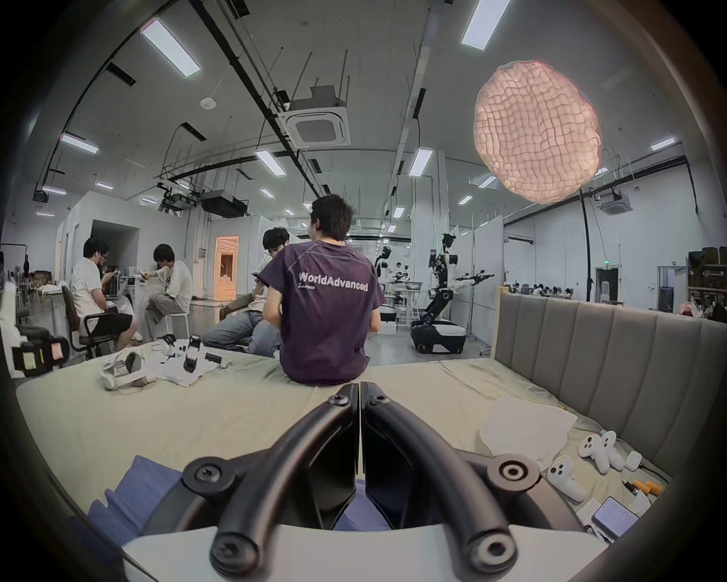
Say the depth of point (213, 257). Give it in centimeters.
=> 631 cm
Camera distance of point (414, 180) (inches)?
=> 230 in
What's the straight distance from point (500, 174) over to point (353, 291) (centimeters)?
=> 119 cm
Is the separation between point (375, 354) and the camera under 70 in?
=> no
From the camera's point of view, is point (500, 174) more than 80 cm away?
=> yes
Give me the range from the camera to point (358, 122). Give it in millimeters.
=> 4355 mm
